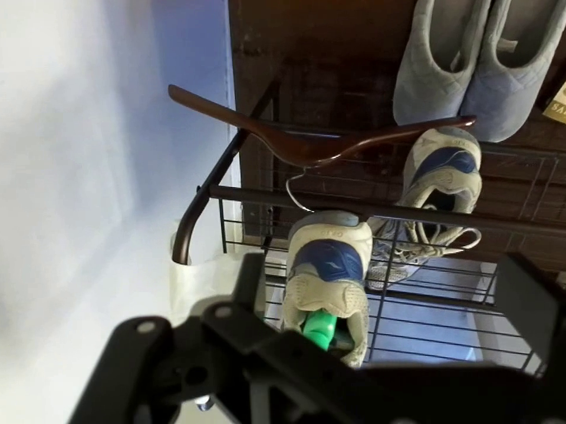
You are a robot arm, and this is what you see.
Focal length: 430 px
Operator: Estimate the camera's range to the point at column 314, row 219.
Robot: 42.3 centimeters.
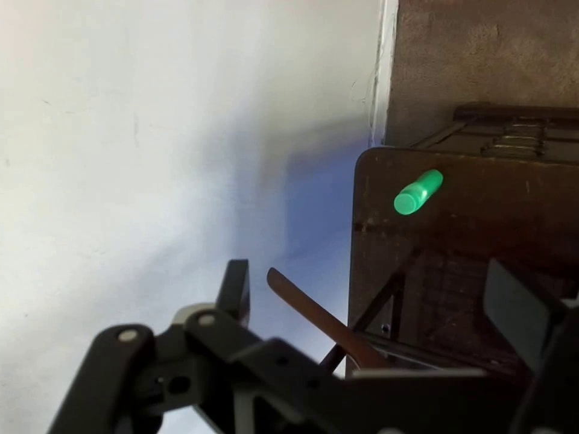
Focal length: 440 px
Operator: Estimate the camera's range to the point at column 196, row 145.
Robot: 64.5 centimeters.
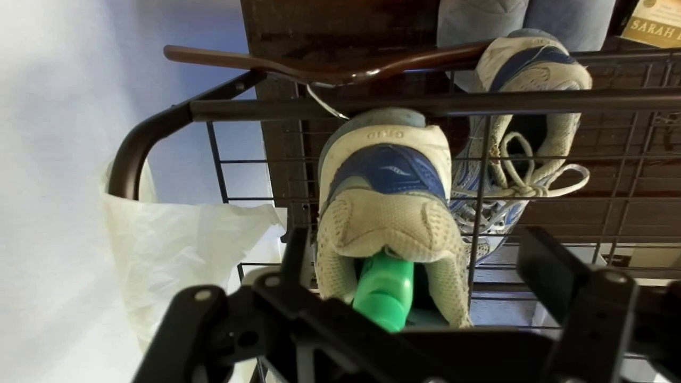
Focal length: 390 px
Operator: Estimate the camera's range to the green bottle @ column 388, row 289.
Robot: 17.5 centimeters.
